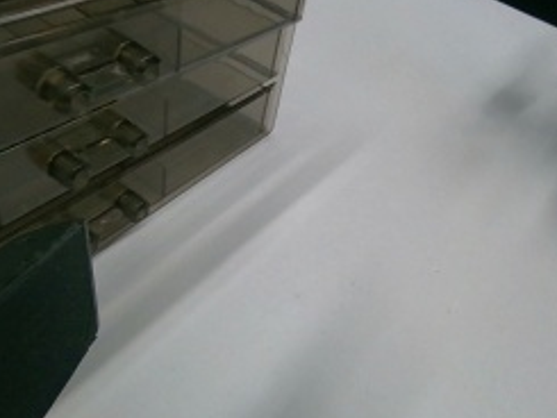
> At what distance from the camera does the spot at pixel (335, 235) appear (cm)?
24.3
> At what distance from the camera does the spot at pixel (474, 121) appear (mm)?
340
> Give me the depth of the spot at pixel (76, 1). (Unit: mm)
134
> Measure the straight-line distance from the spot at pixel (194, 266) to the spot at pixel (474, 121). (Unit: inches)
9.1
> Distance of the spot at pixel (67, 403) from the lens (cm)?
16.7
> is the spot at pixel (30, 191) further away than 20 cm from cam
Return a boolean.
false
